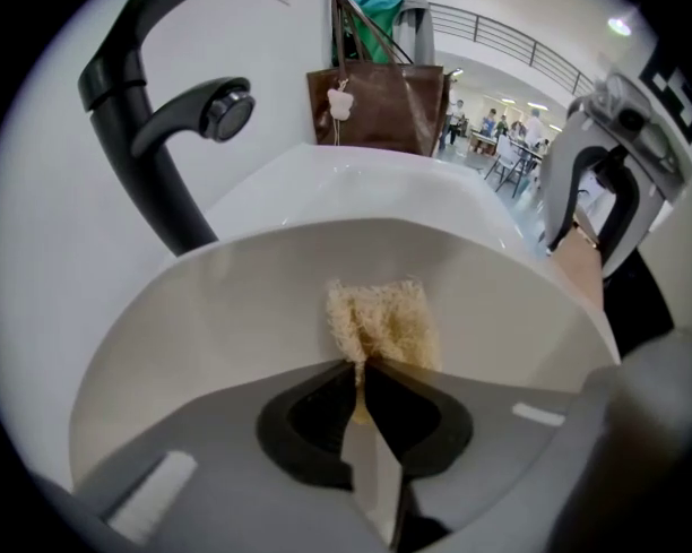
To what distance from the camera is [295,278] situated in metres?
0.09

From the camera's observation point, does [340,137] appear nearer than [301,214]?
No

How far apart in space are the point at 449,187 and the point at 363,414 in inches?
13.43

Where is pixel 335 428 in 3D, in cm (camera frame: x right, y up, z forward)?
(-0.7, -8.3, 7.5)

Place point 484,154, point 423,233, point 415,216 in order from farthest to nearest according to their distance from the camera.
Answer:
1. point 484,154
2. point 415,216
3. point 423,233

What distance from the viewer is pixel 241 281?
0.259 ft

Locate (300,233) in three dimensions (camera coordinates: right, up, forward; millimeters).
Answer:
(-21, 19, 74)

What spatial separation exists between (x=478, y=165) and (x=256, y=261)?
10.610 feet

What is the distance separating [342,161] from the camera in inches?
11.01

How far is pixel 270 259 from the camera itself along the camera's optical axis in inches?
3.06

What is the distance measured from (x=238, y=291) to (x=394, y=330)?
96 millimetres

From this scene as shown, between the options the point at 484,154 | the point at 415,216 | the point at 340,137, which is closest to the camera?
the point at 415,216

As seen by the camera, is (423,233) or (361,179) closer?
(423,233)

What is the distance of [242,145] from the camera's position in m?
0.22

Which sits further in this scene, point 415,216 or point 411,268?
point 415,216

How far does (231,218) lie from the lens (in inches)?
6.91

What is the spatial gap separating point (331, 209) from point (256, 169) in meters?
0.17

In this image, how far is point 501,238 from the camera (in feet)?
0.60

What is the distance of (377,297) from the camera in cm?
10.8

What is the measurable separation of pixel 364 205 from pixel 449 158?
2879 mm

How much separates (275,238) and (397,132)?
48.1 cm

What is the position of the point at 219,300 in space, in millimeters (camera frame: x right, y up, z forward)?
(-66, -12, 78)

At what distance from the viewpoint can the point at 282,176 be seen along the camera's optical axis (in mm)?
236
